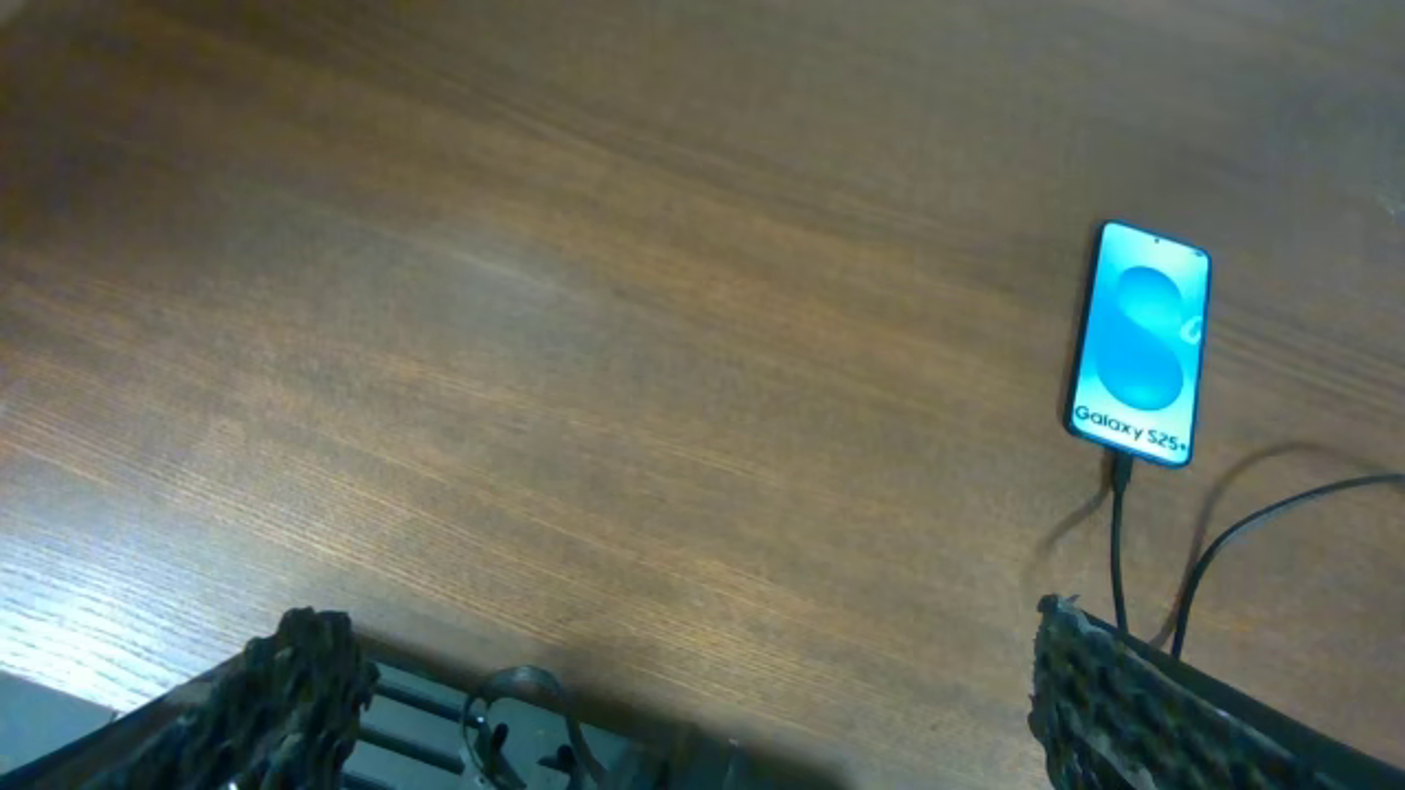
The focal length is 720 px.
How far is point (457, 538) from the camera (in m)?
0.372
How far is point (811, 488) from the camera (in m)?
0.400
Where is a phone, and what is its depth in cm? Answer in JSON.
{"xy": [1133, 393], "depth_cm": 43.0}
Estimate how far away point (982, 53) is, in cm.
51.9
